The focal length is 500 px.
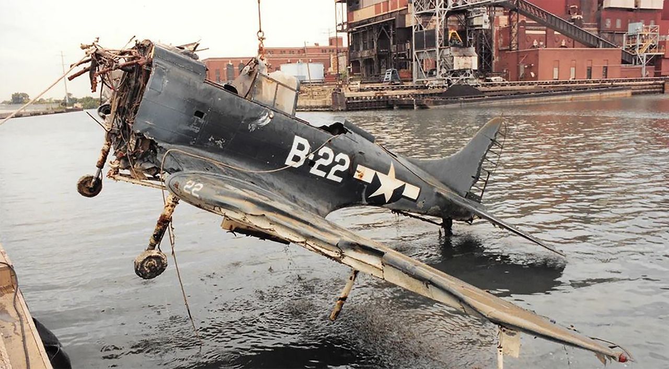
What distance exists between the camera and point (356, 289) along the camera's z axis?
35.6ft

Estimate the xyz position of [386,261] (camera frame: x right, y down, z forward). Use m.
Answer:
(0.71, 1.05, 6.83)

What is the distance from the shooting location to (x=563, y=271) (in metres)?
11.6

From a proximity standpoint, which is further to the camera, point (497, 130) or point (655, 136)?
point (655, 136)

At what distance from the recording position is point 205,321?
9438 mm

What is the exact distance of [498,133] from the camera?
13.4 metres

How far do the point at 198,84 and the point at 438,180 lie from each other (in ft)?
20.8

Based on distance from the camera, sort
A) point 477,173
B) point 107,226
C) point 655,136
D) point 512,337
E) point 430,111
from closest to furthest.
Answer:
point 512,337
point 477,173
point 107,226
point 655,136
point 430,111

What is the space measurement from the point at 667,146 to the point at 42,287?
1211 inches

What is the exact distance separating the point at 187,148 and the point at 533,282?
25.7ft

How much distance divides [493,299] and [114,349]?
20.7 ft

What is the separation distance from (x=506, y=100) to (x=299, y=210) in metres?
67.3

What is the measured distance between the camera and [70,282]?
11820 mm

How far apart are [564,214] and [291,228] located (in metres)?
11.8

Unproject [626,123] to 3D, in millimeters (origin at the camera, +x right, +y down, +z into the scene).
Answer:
(23675, -4908, 40594)

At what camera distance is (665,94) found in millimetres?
79688

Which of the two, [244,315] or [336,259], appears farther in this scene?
[244,315]

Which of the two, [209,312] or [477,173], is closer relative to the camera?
[209,312]

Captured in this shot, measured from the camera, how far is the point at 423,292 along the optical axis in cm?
674

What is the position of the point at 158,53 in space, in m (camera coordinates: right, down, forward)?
(-2.97, -2.20, 8.45)

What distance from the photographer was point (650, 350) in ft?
27.1

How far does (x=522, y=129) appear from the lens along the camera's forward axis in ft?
132

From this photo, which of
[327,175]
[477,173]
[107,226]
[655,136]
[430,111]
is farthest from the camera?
[430,111]
